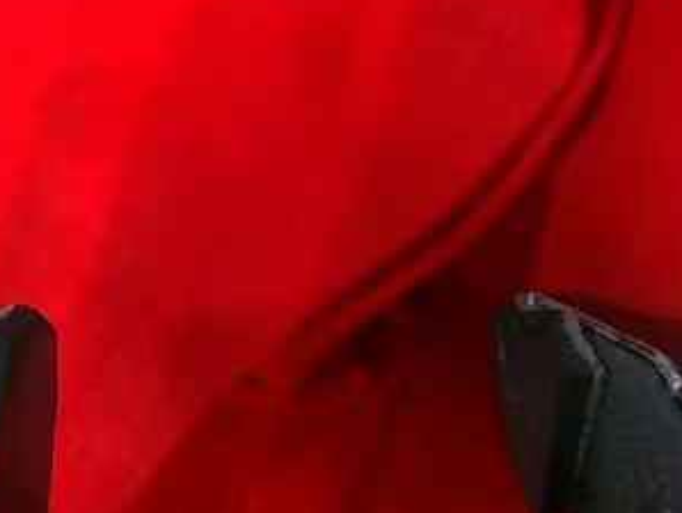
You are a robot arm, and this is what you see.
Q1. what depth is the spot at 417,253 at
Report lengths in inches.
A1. Estimated at 4.1 in.

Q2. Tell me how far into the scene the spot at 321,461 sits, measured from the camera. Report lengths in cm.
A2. Somewhere near 11.3 cm.

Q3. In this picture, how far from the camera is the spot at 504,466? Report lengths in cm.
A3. Roughly 10.3 cm from the viewpoint.

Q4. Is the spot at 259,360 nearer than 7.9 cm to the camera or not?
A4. No

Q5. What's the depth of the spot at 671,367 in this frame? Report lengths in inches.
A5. Roughly 3.1 in from the viewpoint.

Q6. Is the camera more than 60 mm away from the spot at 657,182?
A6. Yes

